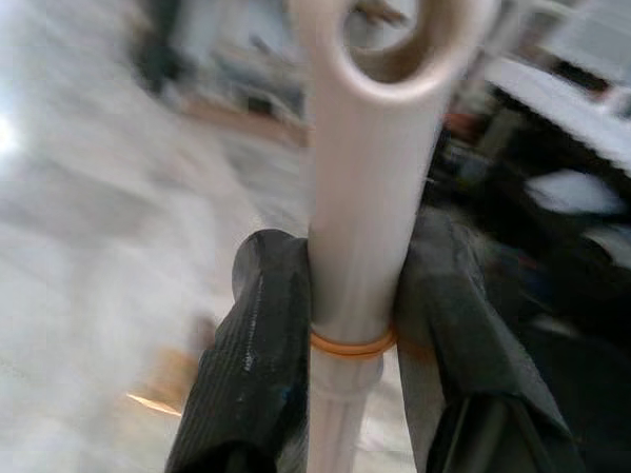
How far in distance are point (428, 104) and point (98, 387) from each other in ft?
3.275

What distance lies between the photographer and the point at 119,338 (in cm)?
96.7

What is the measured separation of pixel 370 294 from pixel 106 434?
93.6cm

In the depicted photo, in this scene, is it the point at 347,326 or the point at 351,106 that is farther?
the point at 347,326

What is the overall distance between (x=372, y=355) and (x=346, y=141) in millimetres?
57

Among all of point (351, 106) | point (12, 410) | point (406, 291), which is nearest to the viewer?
point (351, 106)

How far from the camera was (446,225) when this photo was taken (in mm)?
100

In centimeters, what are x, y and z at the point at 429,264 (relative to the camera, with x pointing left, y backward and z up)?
(-2.1, -8.0, -0.5)

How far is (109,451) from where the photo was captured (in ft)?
2.698

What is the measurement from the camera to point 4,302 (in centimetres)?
93.2

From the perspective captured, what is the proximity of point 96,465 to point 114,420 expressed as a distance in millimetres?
80

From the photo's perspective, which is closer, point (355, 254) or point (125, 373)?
point (355, 254)

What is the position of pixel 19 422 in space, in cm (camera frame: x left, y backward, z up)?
(55.4, -80.9, -34.9)

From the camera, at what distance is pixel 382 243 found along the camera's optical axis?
80mm

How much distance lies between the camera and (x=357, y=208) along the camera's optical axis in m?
0.074

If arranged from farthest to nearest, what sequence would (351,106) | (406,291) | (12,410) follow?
(12,410) > (406,291) > (351,106)

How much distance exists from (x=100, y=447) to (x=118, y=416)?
0.059 meters

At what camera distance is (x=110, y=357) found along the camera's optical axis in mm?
931

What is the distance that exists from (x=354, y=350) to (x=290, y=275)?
2.8cm

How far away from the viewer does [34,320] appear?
92.8cm

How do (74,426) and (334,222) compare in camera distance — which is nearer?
(334,222)

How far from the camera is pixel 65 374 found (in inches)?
34.69

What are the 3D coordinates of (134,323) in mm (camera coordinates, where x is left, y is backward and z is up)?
(424, -1006, -205)
